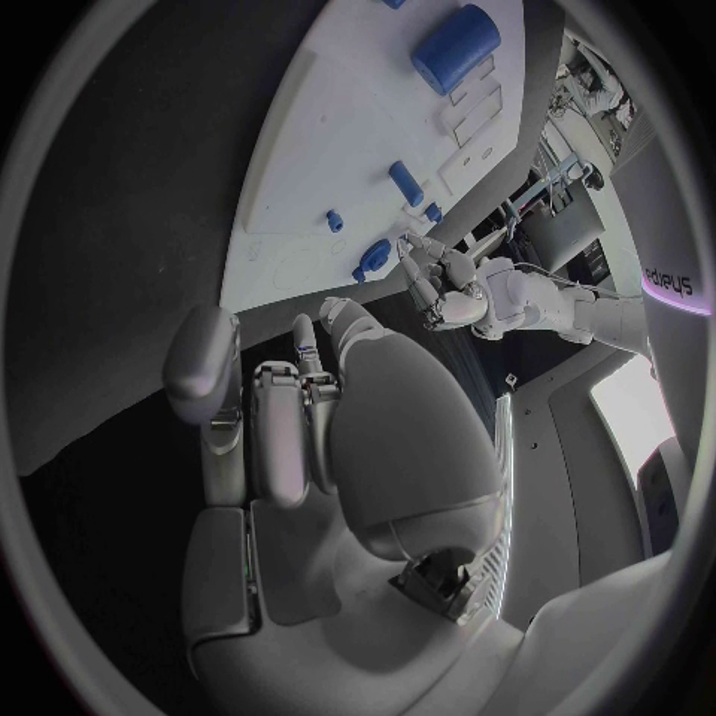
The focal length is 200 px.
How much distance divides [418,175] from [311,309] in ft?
0.84

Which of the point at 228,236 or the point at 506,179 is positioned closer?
the point at 228,236

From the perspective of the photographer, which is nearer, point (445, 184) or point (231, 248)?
point (231, 248)

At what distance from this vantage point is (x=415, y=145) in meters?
0.15

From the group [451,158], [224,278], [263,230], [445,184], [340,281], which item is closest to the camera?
[263,230]

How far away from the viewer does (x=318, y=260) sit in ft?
0.79

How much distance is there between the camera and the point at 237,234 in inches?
5.19

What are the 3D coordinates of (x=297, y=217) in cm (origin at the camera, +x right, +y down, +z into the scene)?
(-4.4, -8.9, 14.2)

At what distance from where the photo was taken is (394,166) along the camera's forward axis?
5.90 inches

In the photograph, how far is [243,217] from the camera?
116 millimetres

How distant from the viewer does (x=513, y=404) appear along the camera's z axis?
3290 millimetres

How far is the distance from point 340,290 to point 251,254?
237mm

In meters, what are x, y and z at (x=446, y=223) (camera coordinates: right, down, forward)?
(0.229, -0.262, 0.418)

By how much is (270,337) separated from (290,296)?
0.12 m

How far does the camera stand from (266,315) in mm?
279

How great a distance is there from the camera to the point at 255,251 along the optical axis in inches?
6.26

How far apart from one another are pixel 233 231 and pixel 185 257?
4.2 cm

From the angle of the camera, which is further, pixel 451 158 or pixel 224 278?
pixel 451 158

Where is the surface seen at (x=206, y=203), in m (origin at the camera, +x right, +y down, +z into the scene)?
(-0.099, -0.083, 0.099)

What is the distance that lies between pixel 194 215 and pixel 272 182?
58mm

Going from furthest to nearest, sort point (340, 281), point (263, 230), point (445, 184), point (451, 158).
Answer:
1. point (340, 281)
2. point (445, 184)
3. point (451, 158)
4. point (263, 230)

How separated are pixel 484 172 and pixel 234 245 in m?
0.41

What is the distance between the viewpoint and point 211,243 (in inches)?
4.99
